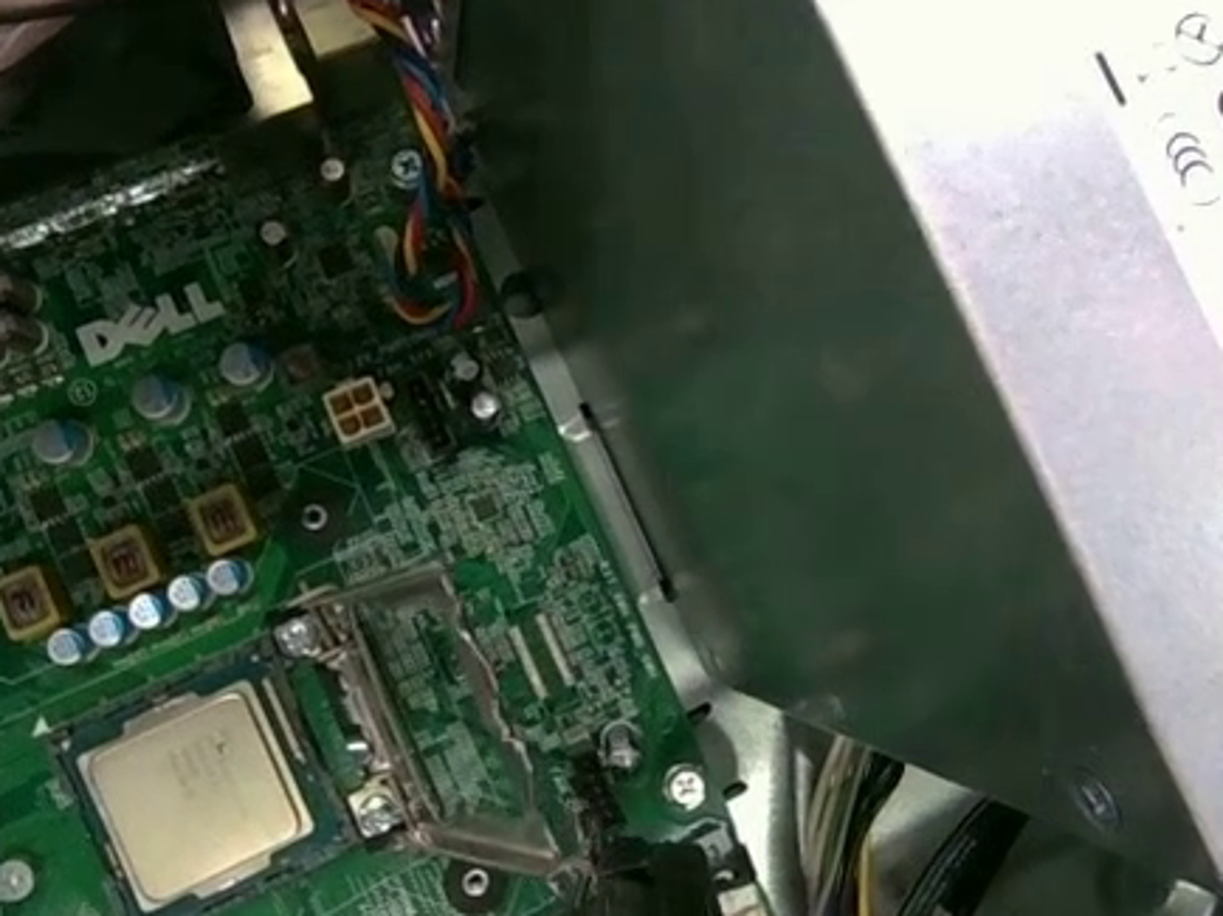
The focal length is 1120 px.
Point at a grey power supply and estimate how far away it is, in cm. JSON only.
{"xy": [956, 314], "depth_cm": 8.4}
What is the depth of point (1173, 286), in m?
0.09
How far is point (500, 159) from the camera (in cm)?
20.8
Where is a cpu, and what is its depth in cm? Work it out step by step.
Location: (198, 796)
Edge pixels: (108, 842), (284, 752)
Size in pixels = sqrt((284 - 108)^2 + (842 - 752)^2) = 198 px
Physical size ≈ 3.3 cm
Distance = focal length * physical size / size in pixels = 1120 * 3.3 / 198 = 18.7 cm
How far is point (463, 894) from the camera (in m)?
0.21
